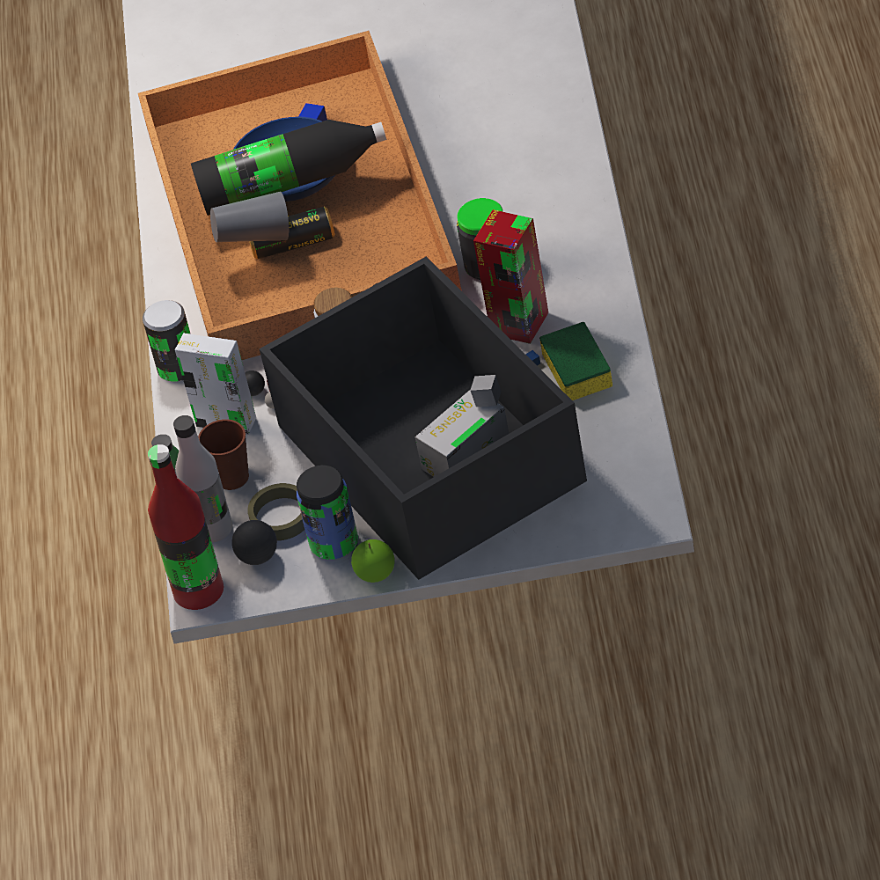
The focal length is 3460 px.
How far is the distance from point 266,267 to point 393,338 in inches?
12.92

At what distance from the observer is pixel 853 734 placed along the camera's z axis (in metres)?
5.61

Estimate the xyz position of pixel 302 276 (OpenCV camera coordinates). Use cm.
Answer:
(-21.9, -26.0, 551.2)

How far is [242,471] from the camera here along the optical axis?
5.20 m

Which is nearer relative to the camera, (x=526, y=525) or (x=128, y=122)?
(x=526, y=525)

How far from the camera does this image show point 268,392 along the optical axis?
17.437ft

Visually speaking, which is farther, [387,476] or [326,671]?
[326,671]

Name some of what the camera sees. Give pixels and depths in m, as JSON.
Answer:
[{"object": "ball", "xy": [254, 382], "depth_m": 5.322}, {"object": "can", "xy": [299, 233], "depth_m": 5.521}]

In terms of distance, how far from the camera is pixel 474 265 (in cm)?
542.6

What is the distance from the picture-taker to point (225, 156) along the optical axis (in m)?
5.53

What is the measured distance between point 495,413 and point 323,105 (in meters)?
0.87

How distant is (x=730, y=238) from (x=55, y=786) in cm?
165.1

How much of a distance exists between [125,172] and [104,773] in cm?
148.0

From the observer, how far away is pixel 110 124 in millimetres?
6891

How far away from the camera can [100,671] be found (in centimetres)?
592.5

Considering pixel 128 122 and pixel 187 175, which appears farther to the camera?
pixel 128 122

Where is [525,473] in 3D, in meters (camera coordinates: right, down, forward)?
(0.125, 0.049, 5.045)

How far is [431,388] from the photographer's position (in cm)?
530.5
